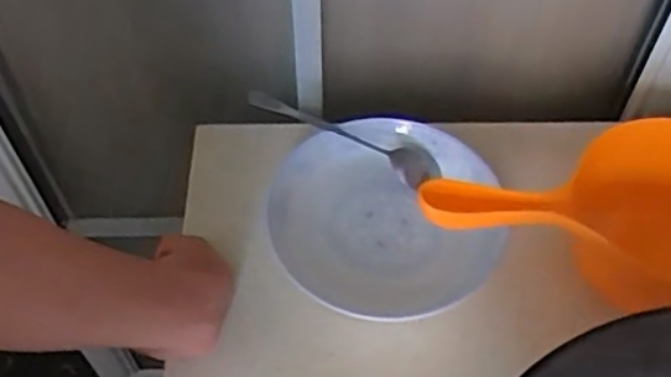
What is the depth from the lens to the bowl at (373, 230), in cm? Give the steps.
Edge pixels: (268, 227), (508, 229)
Physical size parallel to the image plane ≈ 20.5 cm
Size in the image = √((508 − 268)² + (229 − 227)²) = 240 px
Focal length ≈ 710 px
Depth = focal length × physical size / size in the image = 710 × 20.5 / 240 = 60.6 cm
